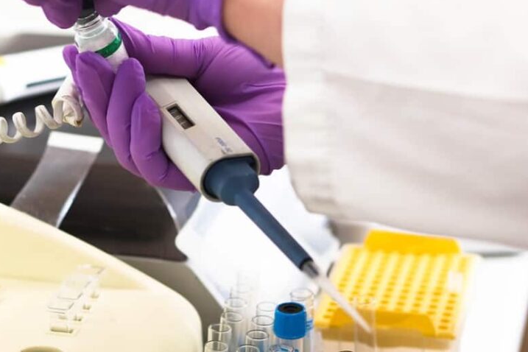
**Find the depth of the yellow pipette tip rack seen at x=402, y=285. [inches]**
It's roughly 41.3 inches from the lens.

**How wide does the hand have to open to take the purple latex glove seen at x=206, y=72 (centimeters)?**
Around 9.1 centimeters across.

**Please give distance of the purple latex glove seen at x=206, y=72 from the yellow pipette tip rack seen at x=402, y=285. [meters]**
Close to 0.205 meters.

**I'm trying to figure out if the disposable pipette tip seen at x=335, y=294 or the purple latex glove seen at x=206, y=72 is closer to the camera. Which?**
The disposable pipette tip, I think.

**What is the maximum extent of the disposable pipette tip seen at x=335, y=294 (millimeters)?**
About 49 millimeters.

